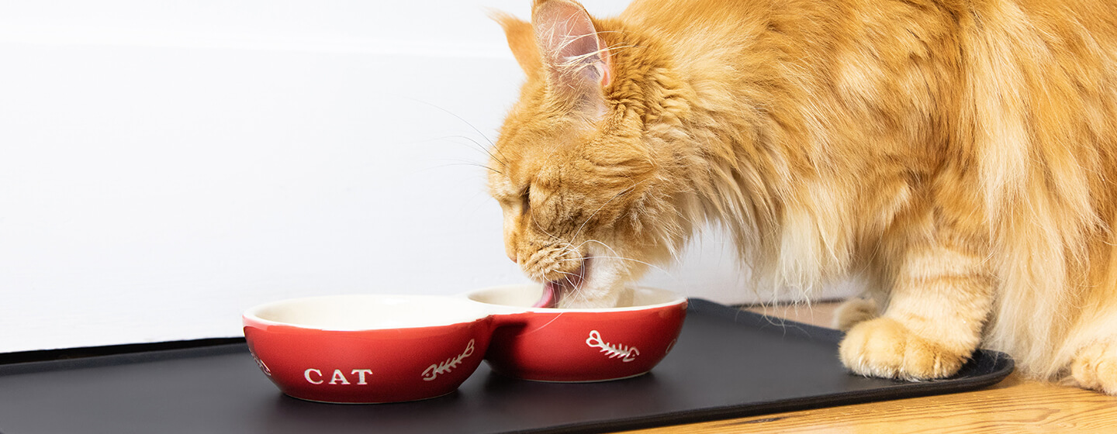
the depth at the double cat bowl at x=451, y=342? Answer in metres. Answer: The depth is 0.548 metres.
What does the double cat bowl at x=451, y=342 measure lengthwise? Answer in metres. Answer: 0.235 metres, roughly.
